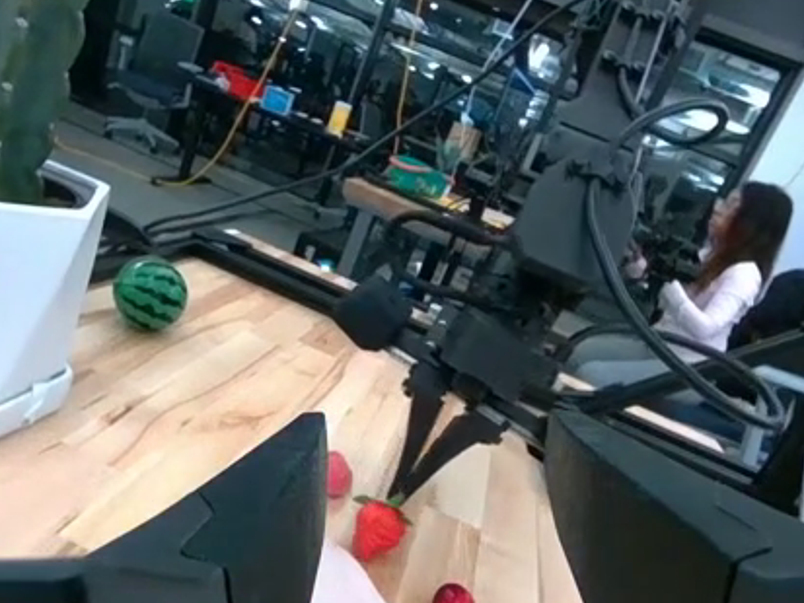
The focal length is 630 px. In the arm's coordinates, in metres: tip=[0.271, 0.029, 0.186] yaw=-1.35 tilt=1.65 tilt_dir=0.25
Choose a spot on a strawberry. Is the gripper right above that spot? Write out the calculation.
Strawberry: pixel (382, 524)
Spot straight below the gripper: below the picture
Offset right in the picture ≈ 0.059 m
Offset up in the picture ≈ 0.235 m
Picture right, in the arm's axes = (cos(yaw), sin(yaw)) = (cos(-1.35), sin(-1.35)) = (0.219, -0.976)
Picture up, in the arm's axes = (-sin(yaw), cos(yaw)) = (0.976, 0.219)
Move = offset right × picture right + offset up × picture up = 0.059 × (0.219, -0.976) + 0.235 × (0.976, 0.219) = (0.242, -0.006) m
Goal = tip + move = (0.271, 0.029) + (0.242, -0.006) = (0.513, 0.023) m
Distance to move = √(0.242² + (-0.006)²) = 0.242 m
Lined up (within 0.02 m)? 0.242 ≥ 0.02, so no
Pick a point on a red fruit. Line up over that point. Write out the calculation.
Red fruit: pixel (343, 487)
Spot straight below the gripper: below the picture
Offset right in the picture ≈ 0.036 m
Offset up in the picture ≈ 0.285 m
Picture right, in the arm's axes = (cos(yaw), sin(yaw)) = (cos(-1.35), sin(-1.35)) = (0.219, -0.976)
Picture up, in the arm's axes = (-sin(yaw), cos(yaw)) = (0.976, 0.219)
Move = offset right × picture right + offset up × picture up = 0.036 × (0.219, -0.976) + 0.285 × (0.976, 0.219) = (0.286, 0.027) m
Goal = tip + move = (0.271, 0.029) + (0.286, 0.027) = (0.557, 0.056) m
Distance to move = √(0.286² + 0.027²) = 0.287 m
Lined up to begin with (within 0.02 m)? 0.287 ≥ 0.02, so no
